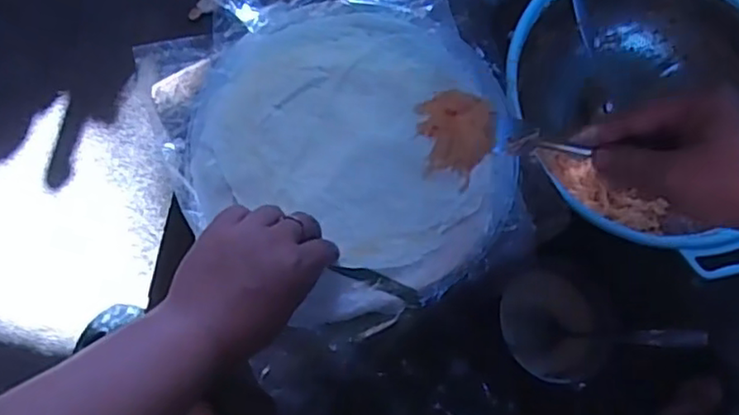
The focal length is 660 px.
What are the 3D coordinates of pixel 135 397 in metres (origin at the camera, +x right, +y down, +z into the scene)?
(-0.109, 0.089, 0.307)

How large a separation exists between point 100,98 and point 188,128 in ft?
0.699

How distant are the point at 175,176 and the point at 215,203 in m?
0.035

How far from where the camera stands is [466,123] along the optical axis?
13.52 inches

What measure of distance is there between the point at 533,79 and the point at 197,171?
1.084ft

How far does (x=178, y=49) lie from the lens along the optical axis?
49.2 cm

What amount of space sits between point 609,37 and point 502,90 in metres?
0.201

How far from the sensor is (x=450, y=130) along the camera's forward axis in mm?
347

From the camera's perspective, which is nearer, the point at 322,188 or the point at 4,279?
the point at 322,188

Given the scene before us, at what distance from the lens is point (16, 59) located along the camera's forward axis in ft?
2.059

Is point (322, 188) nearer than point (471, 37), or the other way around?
point (322, 188)

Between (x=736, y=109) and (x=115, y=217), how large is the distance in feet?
1.679

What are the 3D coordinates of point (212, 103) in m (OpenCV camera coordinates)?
(-0.119, -0.079, 0.498)

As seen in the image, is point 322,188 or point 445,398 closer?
point 322,188

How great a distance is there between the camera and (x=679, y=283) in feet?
2.020

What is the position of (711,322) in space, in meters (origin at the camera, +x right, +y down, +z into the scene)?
(0.309, 0.104, 0.611)

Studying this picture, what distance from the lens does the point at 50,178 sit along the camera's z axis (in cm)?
62.2

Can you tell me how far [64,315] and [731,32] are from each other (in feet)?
2.147

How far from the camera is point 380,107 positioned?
50.0 centimetres

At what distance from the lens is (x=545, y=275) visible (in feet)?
1.966

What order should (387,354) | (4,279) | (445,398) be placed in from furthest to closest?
(4,279) > (445,398) > (387,354)

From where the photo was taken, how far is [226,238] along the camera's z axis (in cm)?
39.4

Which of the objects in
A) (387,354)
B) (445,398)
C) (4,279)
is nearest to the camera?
(387,354)
